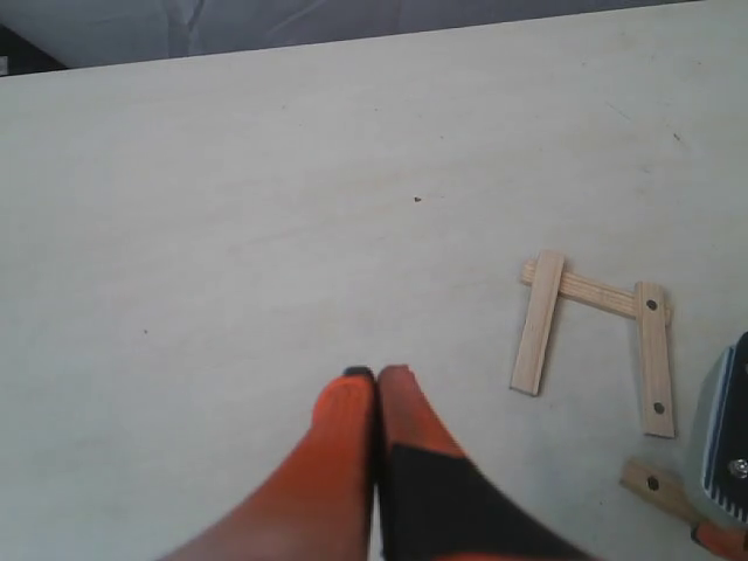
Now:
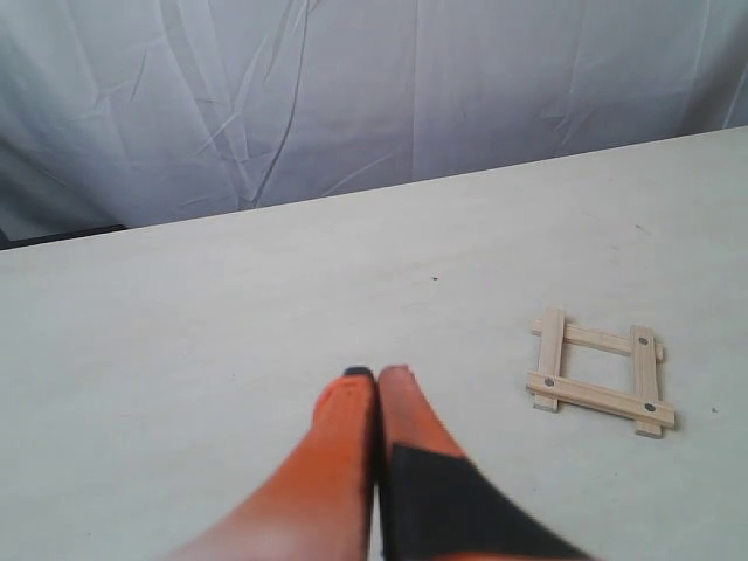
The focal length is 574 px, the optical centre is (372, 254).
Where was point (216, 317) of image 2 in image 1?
[133, 232]
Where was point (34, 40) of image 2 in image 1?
out of view
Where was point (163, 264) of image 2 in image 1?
[60, 141]
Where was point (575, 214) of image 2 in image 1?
[596, 101]
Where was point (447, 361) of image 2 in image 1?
[419, 317]
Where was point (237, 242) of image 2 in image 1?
[162, 112]
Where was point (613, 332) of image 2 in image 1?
[618, 285]
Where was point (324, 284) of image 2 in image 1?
[274, 190]
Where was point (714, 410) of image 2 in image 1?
hidden
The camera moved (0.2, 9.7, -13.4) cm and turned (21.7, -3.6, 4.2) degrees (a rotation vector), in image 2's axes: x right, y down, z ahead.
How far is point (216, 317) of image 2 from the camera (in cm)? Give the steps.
Match in image 1: (133, 232)
Lens distortion: small
With the camera's turn undone = (133, 232) rotated by (-21.7, 3.6, -4.2) degrees = (168, 473)
Parallax in y = 473 - 317 = 156 px
Pixels from centre = 473 - 254 = 219 px
Depth = (focal length × move down - pixels from centre × move ahead) / parallax = (574 × 9.7 - 219 × (-13.4)) / 156 = (5567.8 - (-2934.6)) / 156 = 8502.4 / 156 = 54.5 cm
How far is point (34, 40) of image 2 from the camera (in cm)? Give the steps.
Match in image 1: out of view, so can't triangulate
Estimated depth ≈ 66.6 cm
